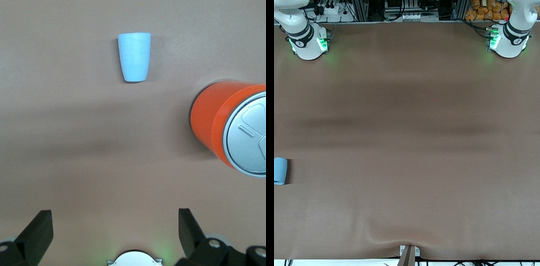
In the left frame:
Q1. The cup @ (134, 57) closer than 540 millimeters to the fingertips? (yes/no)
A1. yes

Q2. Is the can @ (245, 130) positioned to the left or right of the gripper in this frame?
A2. right

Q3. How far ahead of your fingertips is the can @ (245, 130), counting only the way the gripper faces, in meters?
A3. 0.224 meters

